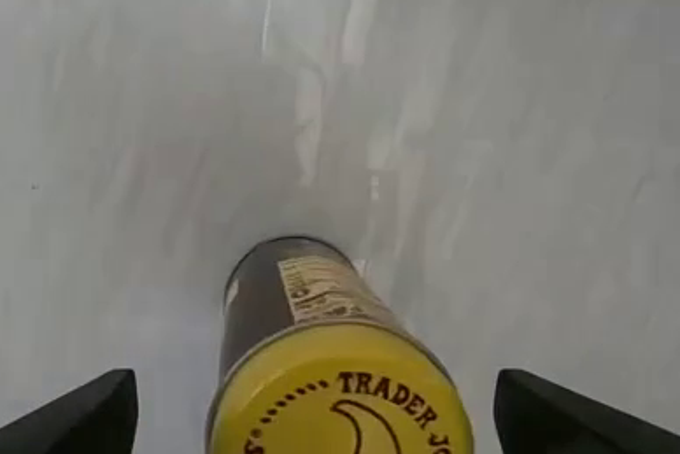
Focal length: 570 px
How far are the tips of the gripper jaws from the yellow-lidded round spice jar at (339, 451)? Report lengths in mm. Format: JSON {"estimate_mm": 12}
